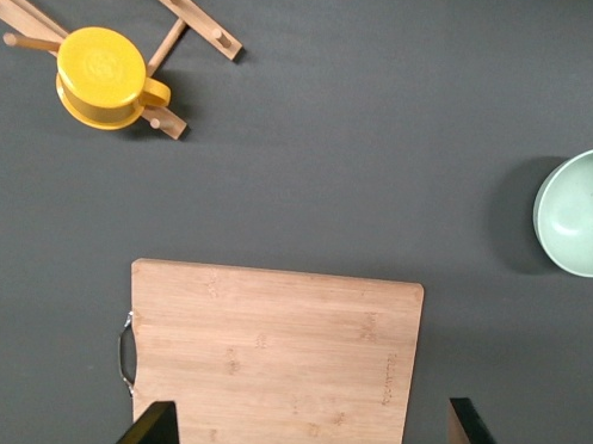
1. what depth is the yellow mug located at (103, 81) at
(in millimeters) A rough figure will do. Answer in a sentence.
I'd say 387 millimeters.
